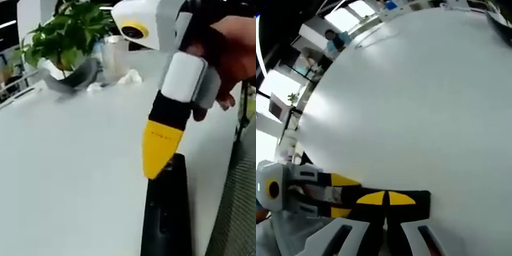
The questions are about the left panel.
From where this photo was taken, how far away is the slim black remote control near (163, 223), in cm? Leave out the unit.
10.6

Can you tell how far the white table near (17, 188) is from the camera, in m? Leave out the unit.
0.208

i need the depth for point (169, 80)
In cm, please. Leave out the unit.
11.0

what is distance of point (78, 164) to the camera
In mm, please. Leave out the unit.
225

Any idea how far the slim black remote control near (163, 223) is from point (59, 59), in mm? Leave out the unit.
569

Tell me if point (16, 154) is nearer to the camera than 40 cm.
Yes.

